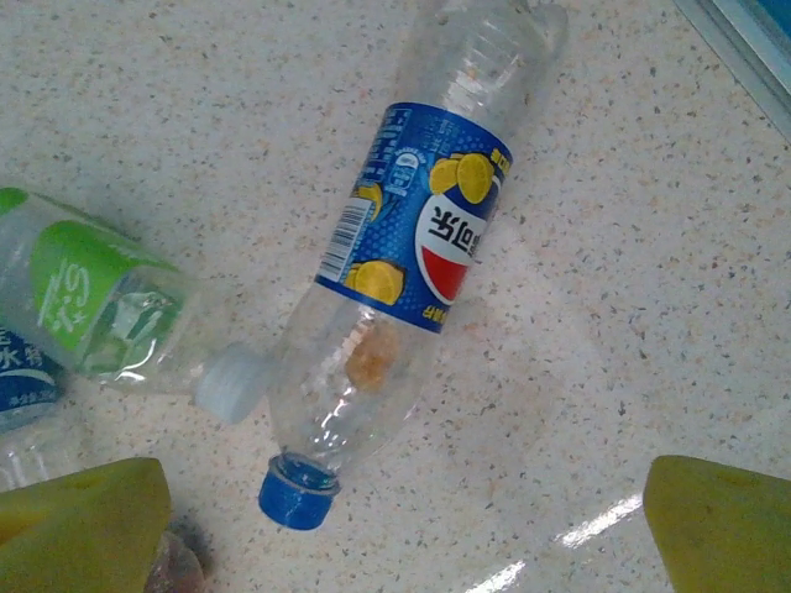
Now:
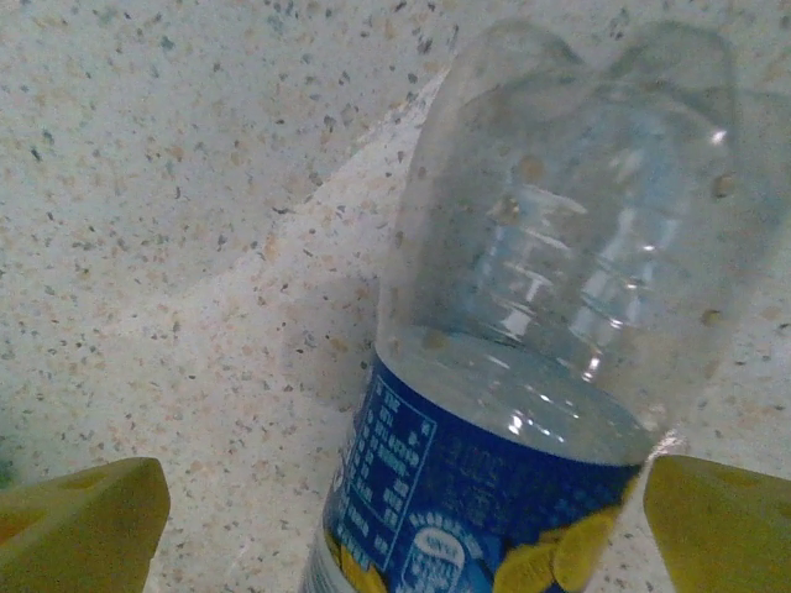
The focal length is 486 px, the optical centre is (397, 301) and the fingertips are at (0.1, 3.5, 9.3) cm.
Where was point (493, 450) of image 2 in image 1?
[433, 114]
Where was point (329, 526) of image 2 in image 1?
[355, 188]
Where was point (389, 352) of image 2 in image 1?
[393, 100]
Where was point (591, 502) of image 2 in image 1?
[474, 145]
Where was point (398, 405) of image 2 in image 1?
[395, 112]
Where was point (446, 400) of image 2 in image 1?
[415, 99]
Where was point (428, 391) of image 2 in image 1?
[408, 99]
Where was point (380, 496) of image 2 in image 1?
[382, 152]
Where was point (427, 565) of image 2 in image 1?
[400, 171]
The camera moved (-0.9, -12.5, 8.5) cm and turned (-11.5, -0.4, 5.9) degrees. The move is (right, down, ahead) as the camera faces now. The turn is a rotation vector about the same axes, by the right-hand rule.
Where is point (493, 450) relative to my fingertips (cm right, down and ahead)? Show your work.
Match in image 1: (433, 114)
Lens distortion: small
Corrected for the turn = (433, 114) rotated by (11.5, 0.4, -5.9) degrees = (414, -12)
Disparity in y = -12 − 450 = -462 px
Pixels from centre = -12 − 301 = -313 px
Depth = (focal length × move down − pixels from centre × move ahead) ÷ disparity = (486 × (-12.5) − (-313) × 8.5) ÷ (-462) = (-6075 − (-2660.5)) ÷ (-462) = -3414.5 ÷ (-462) = 7.4 cm
Right of the camera = (x − centre x) × depth ÷ focal length = (493 − 397) × 7.4 ÷ 486 = 1.5 cm
Down from the camera = (y − centre y) × depth ÷ focal length = (450 − 301) × 7.4 ÷ 486 = 2.3 cm
Offset = (right, down, depth) − fingertips = (1.5, 2.3, 7.4) − (0.1, 3.5, 9.3) = (1.4, -1.2, -1.9) cm
Between the fingers? no
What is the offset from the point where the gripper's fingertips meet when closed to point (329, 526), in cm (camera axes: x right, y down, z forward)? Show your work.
Match in image 1: (355, 188)
Lens distortion: small
Corrected for the turn = (355, 188) rotated by (11.5, 0.4, -5.9) degrees = (338, 84)
Disparity in y = 84 − 526 = -442 px
Pixels from centre = 84 − 301 = -217 px
Depth = (focal length × move down − pixels from centre × move ahead) ÷ disparity = (486 × (-12.5) − (-217) × 8.5) ÷ (-442) = (-6075 − (-1844.5)) ÷ (-442) = -4230.5 ÷ (-442) = 9.6 cm
Right of the camera = (x − centre x) × depth ÷ focal length = (329 − 397) × 9.6 ÷ 486 = -1.3 cm
Down from the camera = (y − centre y) × depth ÷ focal length = (526 − 301) × 9.6 ÷ 486 = 4.4 cm
Offset = (right, down, depth) − fingertips = (-1.3, 4.4, 9.6) − (0.1, 3.5, 9.3) = (-1.4, 0.9, 0.3) cm
Between the fingers? maybe
